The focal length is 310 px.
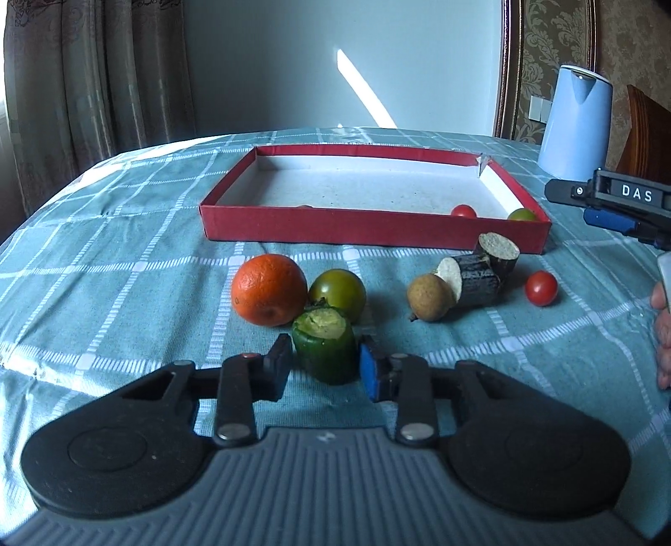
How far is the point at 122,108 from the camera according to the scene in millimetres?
752

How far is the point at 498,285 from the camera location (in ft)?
0.590

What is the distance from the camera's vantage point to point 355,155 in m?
0.387

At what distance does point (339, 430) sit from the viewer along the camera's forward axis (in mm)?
62

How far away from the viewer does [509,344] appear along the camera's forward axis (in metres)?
0.166

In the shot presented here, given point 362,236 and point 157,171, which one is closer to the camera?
point 362,236

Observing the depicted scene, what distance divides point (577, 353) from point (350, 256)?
7.29 inches

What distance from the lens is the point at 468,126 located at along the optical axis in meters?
0.988

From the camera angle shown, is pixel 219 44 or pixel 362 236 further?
pixel 219 44

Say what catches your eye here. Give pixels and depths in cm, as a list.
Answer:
- checked tablecloth (126,269): 22.9 cm
- red tray (373,229): 24.1 cm
- green tomato (338,292): 17.2 cm

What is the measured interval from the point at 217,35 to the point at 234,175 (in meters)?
1.073

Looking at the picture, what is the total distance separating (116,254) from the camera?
9.73 inches

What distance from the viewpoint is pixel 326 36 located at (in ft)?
2.990

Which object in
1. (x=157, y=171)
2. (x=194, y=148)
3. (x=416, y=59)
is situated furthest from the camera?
(x=416, y=59)

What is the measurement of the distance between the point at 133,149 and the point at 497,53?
1.273 metres

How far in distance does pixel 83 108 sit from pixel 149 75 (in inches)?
15.53

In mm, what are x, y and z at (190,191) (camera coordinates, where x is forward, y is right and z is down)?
(347, -164, -90)

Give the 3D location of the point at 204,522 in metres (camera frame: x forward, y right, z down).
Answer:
(0.034, -0.019, 0.041)
